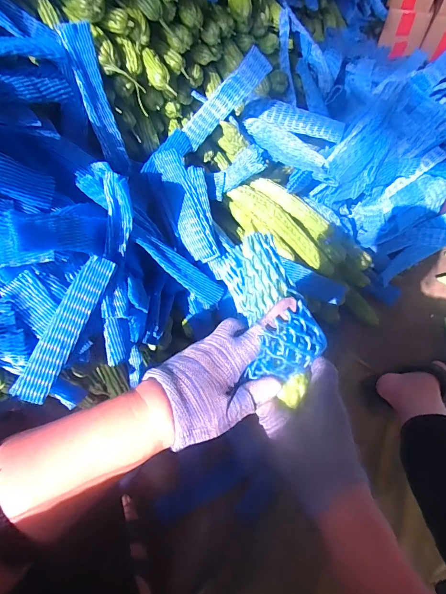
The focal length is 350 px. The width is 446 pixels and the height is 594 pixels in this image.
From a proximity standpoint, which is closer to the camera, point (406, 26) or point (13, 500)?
point (13, 500)

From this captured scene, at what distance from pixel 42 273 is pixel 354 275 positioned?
712 millimetres

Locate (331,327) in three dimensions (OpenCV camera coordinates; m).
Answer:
(0.284, 0.079, 0.904)

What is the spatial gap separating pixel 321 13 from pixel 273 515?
157.0 centimetres

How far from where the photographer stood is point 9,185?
515 millimetres

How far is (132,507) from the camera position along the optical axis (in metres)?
0.657

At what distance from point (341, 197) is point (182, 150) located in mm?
383

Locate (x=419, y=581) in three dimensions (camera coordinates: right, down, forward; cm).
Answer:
(16.2, 23.3, 28.4)

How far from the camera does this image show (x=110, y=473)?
267 mm

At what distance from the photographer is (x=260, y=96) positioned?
33.69 inches

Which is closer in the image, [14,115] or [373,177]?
[14,115]

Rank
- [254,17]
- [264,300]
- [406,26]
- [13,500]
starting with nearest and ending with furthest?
[13,500]
[264,300]
[254,17]
[406,26]

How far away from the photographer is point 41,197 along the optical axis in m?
0.561

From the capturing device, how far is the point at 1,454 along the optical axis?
0.265 meters

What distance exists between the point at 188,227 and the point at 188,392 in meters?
0.488

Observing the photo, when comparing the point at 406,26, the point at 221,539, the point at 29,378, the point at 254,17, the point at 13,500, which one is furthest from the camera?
the point at 406,26

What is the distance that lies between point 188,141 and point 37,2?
35.3cm

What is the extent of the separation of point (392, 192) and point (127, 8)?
76.2cm

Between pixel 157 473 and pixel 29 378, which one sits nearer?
pixel 29 378

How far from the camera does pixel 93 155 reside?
0.700m

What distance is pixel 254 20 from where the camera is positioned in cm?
81.9

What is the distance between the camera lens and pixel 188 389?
294mm

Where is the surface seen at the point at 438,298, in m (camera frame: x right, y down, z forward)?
(0.610, 0.003, 0.983)
